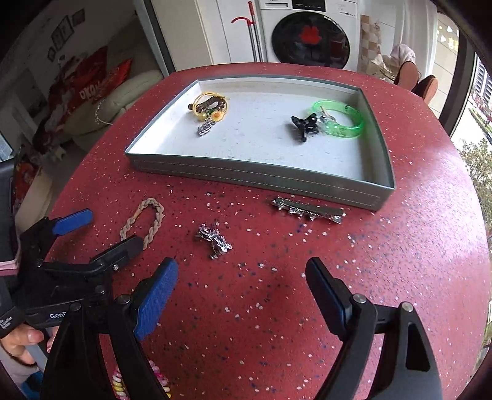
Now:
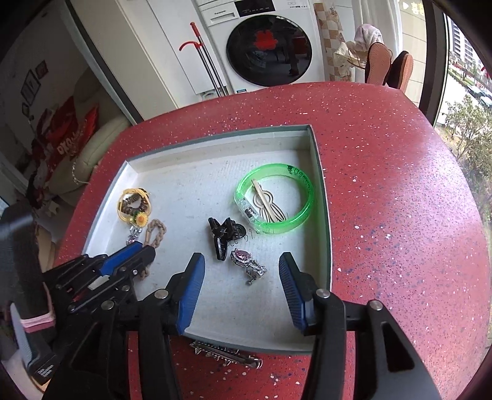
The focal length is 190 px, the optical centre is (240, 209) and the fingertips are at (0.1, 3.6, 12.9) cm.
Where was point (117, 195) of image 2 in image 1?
[185, 102]
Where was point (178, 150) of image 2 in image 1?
[254, 79]
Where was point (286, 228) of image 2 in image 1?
[348, 133]
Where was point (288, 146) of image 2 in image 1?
[342, 99]
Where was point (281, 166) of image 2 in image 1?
[340, 105]
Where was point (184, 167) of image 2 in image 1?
[255, 93]
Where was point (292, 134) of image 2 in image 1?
[346, 91]
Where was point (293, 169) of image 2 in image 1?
[348, 108]
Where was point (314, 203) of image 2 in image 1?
[364, 129]
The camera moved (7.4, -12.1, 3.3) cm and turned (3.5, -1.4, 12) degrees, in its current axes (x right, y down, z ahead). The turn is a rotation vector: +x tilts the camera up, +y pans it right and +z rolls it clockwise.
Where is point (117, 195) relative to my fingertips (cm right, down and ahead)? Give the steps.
Match in image 1: (185, 102)
Lens distortion: too large to triangulate
Estimated depth ≈ 25.6 cm
Right of the camera ≈ -19.8 cm
Down from the camera ≈ -2.2 cm
From the fingertips = (right, down, depth) - fingertips = (-19.8, -2.2, 25.6) - (0.1, 3.6, 12.9) = (-19.9, -5.8, 12.7) cm
Between the fingers? no
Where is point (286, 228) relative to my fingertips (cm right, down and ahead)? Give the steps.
Match in image 1: (348, 133)
Lens distortion: too large to triangulate
Estimated depth ≈ 15.7 cm
Right of the camera = (x - centre x) * depth / focal length = (286 - 240) * 15.7 / 190 = 3.8 cm
Down from the camera = (y - centre y) * depth / focal length = (228 - 209) * 15.7 / 190 = 1.6 cm
From the fingertips = (right, down, depth) - fingertips = (3.8, 1.6, 15.7) - (0.1, 3.6, 12.9) = (3.7, -2.0, 2.8) cm
Between the fingers? no
